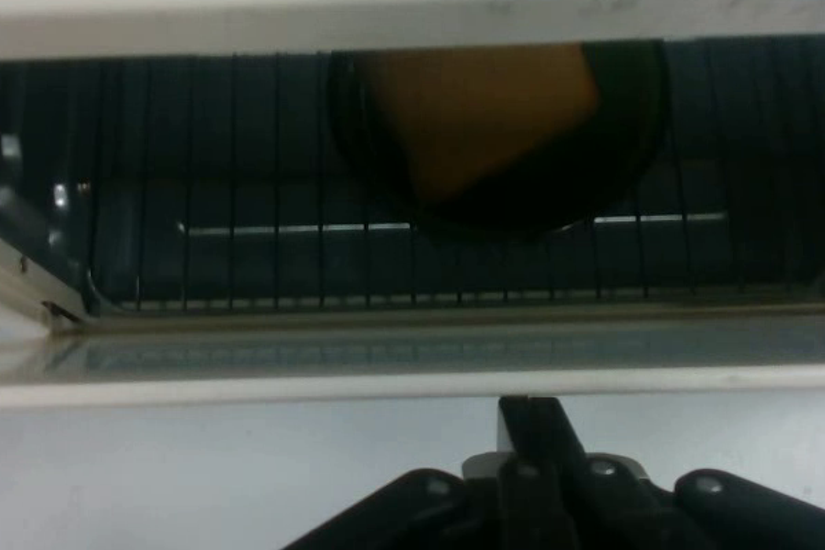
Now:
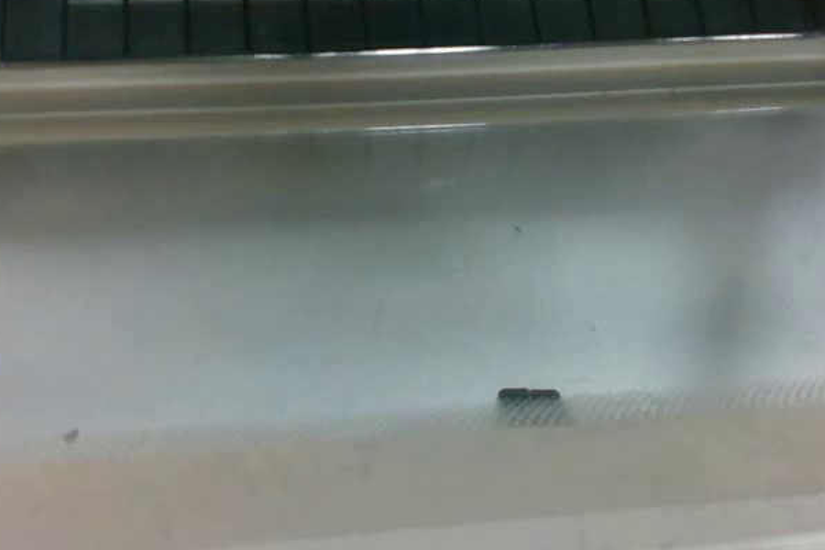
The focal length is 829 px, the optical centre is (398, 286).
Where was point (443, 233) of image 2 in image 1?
[465, 425]
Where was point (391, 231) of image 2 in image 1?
[424, 422]
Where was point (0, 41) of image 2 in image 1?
[138, 271]
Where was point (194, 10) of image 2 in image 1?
[281, 241]
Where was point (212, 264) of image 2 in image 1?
[285, 443]
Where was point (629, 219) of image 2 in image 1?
[618, 422]
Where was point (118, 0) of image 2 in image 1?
[227, 232]
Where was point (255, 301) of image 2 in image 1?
[316, 475]
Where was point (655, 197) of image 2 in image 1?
[642, 403]
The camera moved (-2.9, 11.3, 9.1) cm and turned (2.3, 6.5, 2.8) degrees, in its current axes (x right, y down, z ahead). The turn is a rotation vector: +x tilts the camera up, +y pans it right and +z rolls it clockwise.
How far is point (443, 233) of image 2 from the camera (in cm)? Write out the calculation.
Match in image 1: (465, 425)
Lens distortion: small
Corrected for the turn = (465, 425) rotated by (-2.3, -6.5, -2.8) degrees = (379, 458)
Parallax in y = 458 - 233 = 225 px
Pixels from centre = 458 - 286 = 172 px
Depth = (focal length * move down - pixels from centre * move ahead) / parallax = (829 * 11.3 - 172 * 9.1) / 225 = (9367.7 - 1565.2) / 225 = 7802.5 / 225 = 34.7 cm
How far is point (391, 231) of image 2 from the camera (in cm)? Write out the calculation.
Match in image 1: (424, 422)
Lens distortion: small
Corrected for the turn = (424, 422) rotated by (-2.3, -6.5, -2.8) degrees = (337, 458)
Parallax in y = 458 - 231 = 227 px
Pixels from centre = 458 - 286 = 172 px
Depth = (focal length * move down - pixels from centre * move ahead) / parallax = (829 * 11.3 - 172 * 9.1) / 227 = (9367.7 - 1565.2) / 227 = 7802.5 / 227 = 34.4 cm
